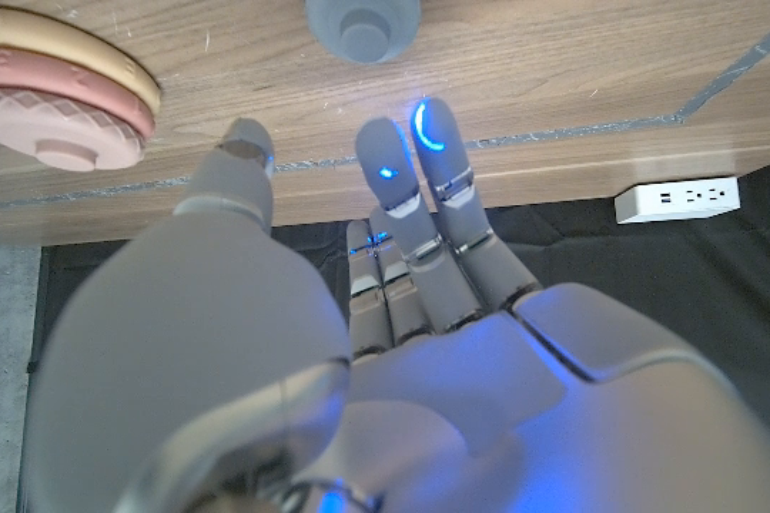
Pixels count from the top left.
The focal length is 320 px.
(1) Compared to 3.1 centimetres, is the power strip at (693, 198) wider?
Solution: Yep
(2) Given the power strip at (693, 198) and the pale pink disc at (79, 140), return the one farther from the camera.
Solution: The power strip
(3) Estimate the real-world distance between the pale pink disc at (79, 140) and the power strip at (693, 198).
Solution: About 0.691 metres
